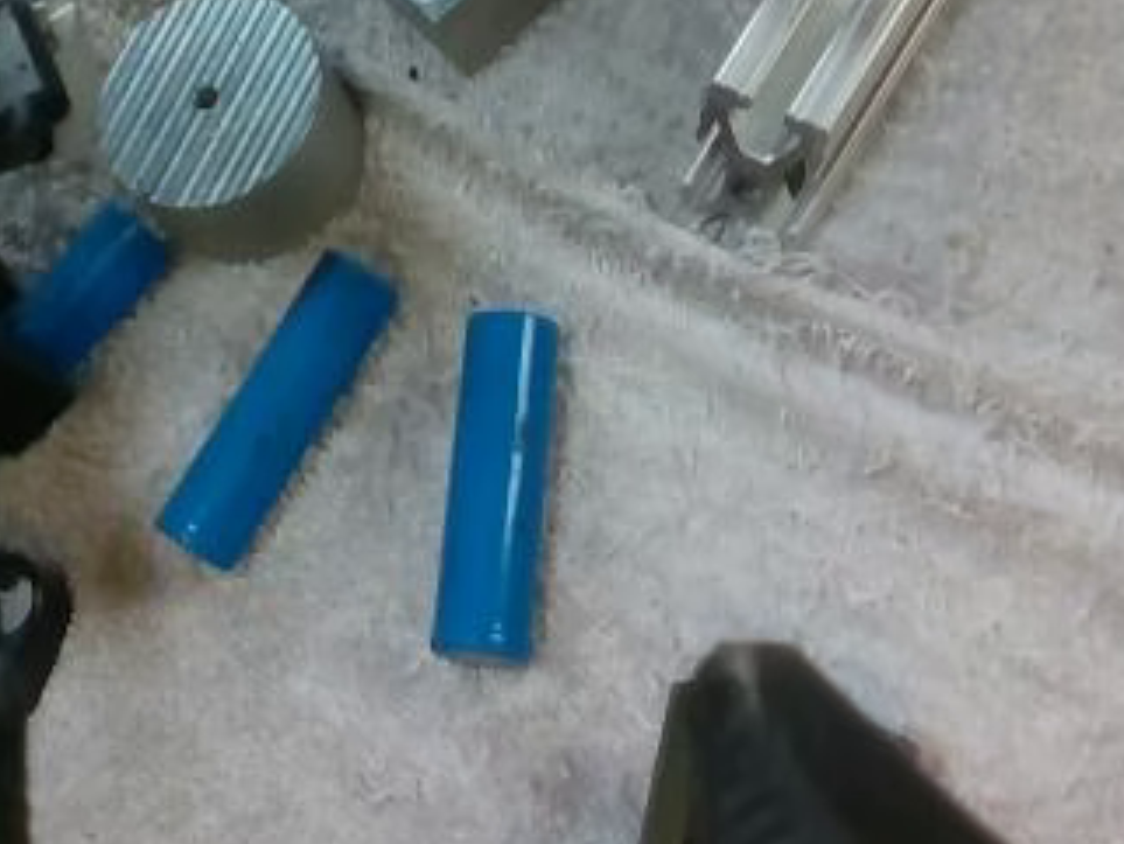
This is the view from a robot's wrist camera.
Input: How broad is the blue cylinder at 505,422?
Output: Best guess: 0.7 inches.
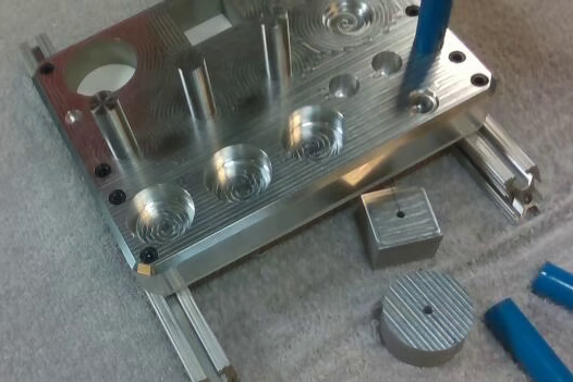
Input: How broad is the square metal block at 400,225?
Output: Best guess: 1.7 inches.
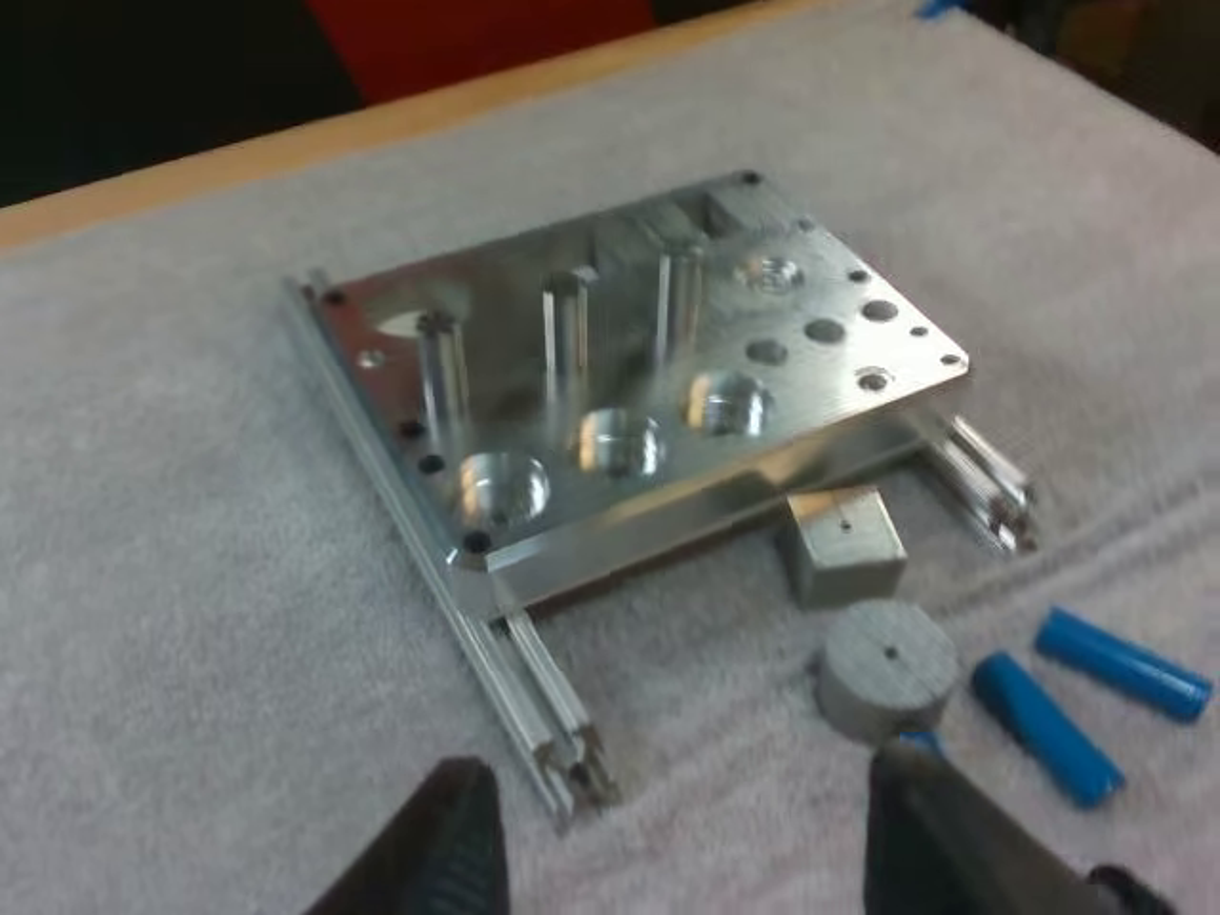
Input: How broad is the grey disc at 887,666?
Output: Best guess: 1.8 inches.
